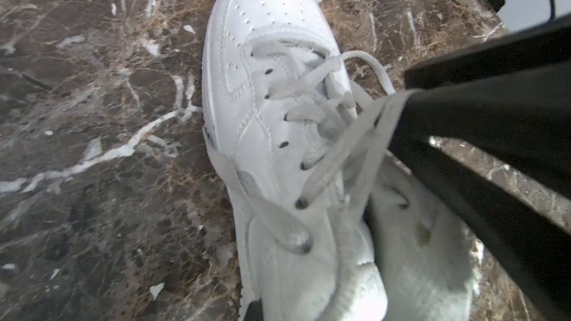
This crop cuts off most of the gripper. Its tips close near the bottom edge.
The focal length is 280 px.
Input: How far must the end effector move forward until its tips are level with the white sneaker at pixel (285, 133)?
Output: 3.6 cm.
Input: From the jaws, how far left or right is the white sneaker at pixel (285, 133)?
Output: 0.6 cm right.
